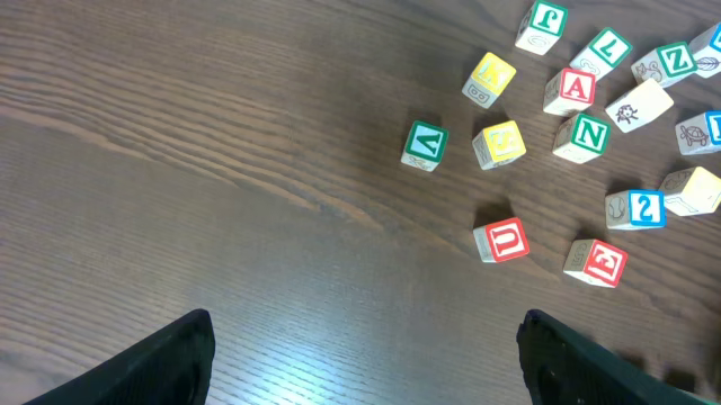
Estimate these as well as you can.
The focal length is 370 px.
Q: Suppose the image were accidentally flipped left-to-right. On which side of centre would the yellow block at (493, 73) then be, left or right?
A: Left.
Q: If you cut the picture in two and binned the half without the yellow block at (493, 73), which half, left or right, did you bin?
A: Left.
